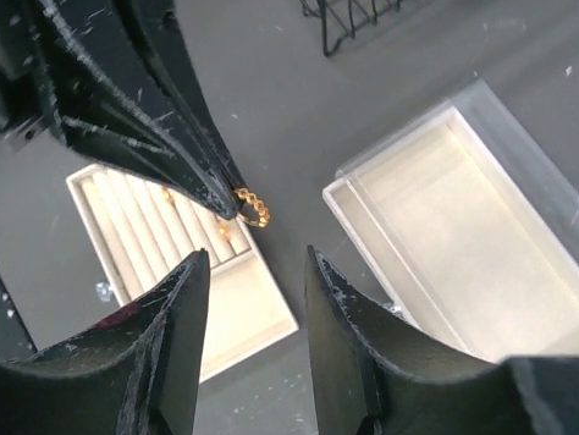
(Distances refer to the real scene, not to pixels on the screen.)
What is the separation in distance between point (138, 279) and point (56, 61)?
0.311 m

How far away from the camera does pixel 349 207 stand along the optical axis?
1.322 ft

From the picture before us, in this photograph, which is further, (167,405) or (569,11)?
(569,11)

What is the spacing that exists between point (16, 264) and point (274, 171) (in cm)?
27.3

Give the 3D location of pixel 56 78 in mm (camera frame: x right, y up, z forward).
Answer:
(-84, 50, 167)

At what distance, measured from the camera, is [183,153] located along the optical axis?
0.184 m

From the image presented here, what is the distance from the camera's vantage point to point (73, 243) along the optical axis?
467 mm

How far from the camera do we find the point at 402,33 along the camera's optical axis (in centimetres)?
49.0

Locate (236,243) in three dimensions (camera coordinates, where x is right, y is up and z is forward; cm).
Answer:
(-5.0, -2.4, 44.6)

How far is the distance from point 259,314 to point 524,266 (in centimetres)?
23.1

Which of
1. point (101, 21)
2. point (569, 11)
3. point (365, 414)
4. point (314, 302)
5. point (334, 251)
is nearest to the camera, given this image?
point (365, 414)

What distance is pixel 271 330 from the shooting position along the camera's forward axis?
1.445 ft

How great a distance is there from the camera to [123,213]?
17.92 inches

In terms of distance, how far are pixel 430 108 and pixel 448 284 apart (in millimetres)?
178

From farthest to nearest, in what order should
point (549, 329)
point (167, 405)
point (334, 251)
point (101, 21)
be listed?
1. point (334, 251)
2. point (549, 329)
3. point (101, 21)
4. point (167, 405)

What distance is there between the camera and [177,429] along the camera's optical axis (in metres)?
0.095

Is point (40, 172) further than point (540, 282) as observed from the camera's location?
Yes

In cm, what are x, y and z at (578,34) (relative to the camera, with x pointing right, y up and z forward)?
(29.1, 18.4, 48.2)

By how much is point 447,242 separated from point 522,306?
7.7 cm

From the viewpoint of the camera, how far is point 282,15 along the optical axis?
19.67 inches

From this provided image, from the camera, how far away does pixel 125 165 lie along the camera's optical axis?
0.205 m

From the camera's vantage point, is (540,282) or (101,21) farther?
(540,282)

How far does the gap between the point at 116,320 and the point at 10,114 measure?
0.134 meters
